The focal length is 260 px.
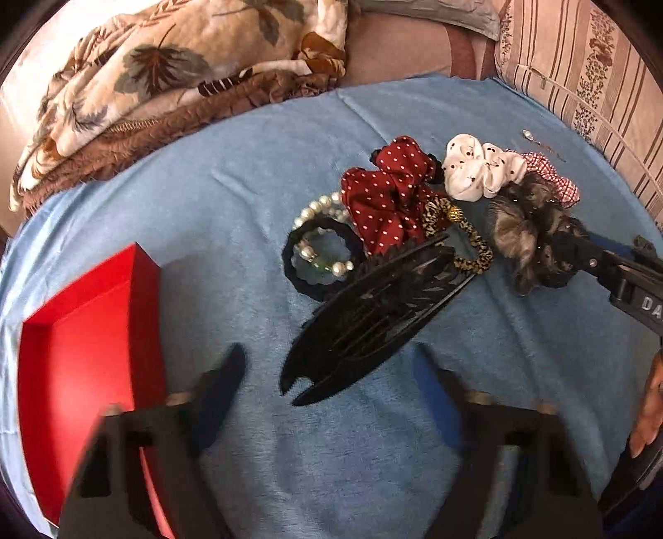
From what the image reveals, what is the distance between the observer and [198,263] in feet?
0.597

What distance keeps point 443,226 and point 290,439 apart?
17.4cm

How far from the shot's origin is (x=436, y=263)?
115mm

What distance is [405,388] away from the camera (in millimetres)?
129

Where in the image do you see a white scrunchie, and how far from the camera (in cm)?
(480, 165), 15.4 cm

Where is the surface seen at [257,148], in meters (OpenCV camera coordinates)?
(-0.081, -0.147, 0.253)

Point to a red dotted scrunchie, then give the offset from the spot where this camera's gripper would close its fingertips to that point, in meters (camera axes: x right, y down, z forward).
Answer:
(385, 194), offset (0.034, -0.086, 0.017)

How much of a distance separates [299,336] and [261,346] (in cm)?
4.3

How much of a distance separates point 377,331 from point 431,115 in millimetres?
305

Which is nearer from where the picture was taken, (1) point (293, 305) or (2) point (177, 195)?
(1) point (293, 305)

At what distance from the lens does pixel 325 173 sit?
21.8cm

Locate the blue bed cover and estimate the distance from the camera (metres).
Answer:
[232, 207], 0.208 metres

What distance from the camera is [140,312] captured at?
13.7 centimetres

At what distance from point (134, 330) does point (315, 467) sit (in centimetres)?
13.5

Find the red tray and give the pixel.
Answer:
[83,339]

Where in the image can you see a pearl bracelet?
[323, 231]

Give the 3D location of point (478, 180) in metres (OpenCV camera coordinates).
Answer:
(0.110, -0.073, 0.156)

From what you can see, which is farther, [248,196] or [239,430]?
[248,196]

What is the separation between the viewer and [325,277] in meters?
0.168

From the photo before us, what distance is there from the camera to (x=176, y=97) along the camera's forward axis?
257 millimetres

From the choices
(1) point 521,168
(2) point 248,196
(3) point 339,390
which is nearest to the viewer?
(3) point 339,390

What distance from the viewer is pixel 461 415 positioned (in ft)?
0.213
